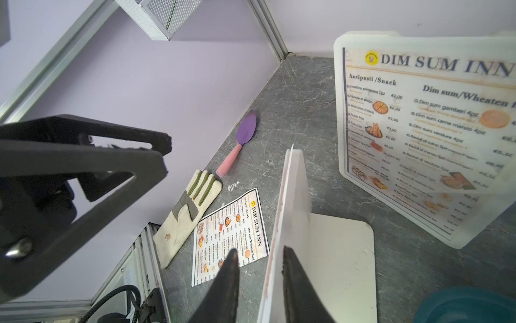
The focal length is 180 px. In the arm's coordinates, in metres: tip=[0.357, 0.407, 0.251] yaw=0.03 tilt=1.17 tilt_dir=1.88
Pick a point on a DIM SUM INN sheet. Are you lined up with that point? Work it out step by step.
DIM SUM INN sheet: pixel (232, 228)
Spot straight below the gripper: (273, 263)
Error right in the image ~ -0.225 m
Error up in the image ~ 0.102 m
Image right, in the arm's axes = (cos(yaw), sin(yaw)) = (cos(0.03), sin(0.03)) = (1.000, 0.030)
Image up, in the arm's axes = (-sin(yaw), cos(yaw)) = (-0.030, 1.000)
Move = error right * image right + error up * image up = -0.225 * (1.000, 0.030) + 0.102 * (-0.030, 1.000) = (-0.228, 0.095) m
New position = tip + move = (0.357, 0.407) + (-0.228, 0.095) = (0.129, 0.502) m
Distance to move = sqrt((-0.228)**2 + 0.095**2) = 0.247 m
Lined up (within 0.02 m)? 0.247 >= 0.02, so no
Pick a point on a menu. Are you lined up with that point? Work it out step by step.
Menu: pixel (429, 104)
Spot straight below the gripper: (273, 263)
Error right in the image ~ 0.122 m
Error up in the image ~ 0.108 m
Image right, in the arm's axes = (cos(yaw), sin(yaw)) = (cos(0.03), sin(0.03)) = (1.000, 0.030)
Image up, in the arm's axes = (-sin(yaw), cos(yaw)) = (-0.030, 1.000)
Move = error right * image right + error up * image up = 0.122 * (1.000, 0.030) + 0.108 * (-0.030, 1.000) = (0.119, 0.112) m
New position = tip + move = (0.357, 0.407) + (0.119, 0.112) = (0.476, 0.519) m
Distance to move = sqrt(0.119**2 + 0.112**2) = 0.163 m
Lined up (within 0.02 m)? 0.163 >= 0.02, so no
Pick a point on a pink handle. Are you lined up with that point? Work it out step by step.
Pink handle: pixel (226, 164)
Spot straight below the gripper: (273, 263)
Error right in the image ~ -0.237 m
Error up in the image ~ 0.252 m
Image right, in the arm's axes = (cos(yaw), sin(yaw)) = (cos(0.03), sin(0.03)) = (1.000, 0.030)
Image up, in the arm's axes = (-sin(yaw), cos(yaw)) = (-0.030, 1.000)
Move = error right * image right + error up * image up = -0.237 * (1.000, 0.030) + 0.252 * (-0.030, 1.000) = (-0.245, 0.245) m
New position = tip + move = (0.357, 0.407) + (-0.245, 0.245) = (0.112, 0.652) m
Distance to move = sqrt((-0.245)**2 + 0.245**2) = 0.346 m
Lined up (within 0.02 m)? 0.346 >= 0.02, so no
